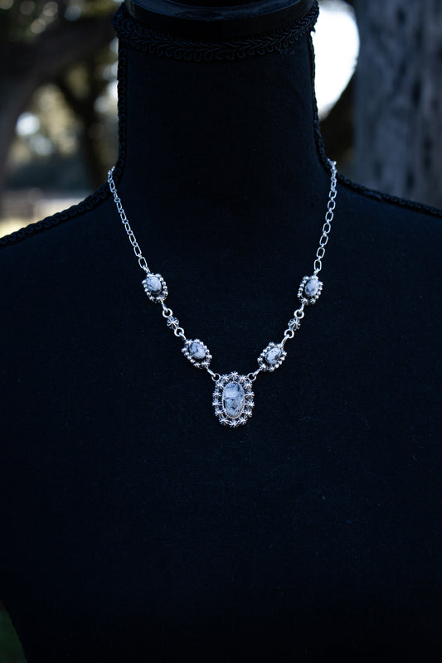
Find the distance between the silver bezel setting @ column 221, row 399 and the camera.
[1] 1419 millimeters
[2] 627 millimeters
[3] 2136 millimeters
[4] 943 millimeters
2

What is the depth value of the silver necklace @ column 200, row 354?
[1] 641 millimeters
[2] 317 millimeters
1

Ignore everything else; how wide is the silver bezel setting @ column 221, row 399?
23 millimeters

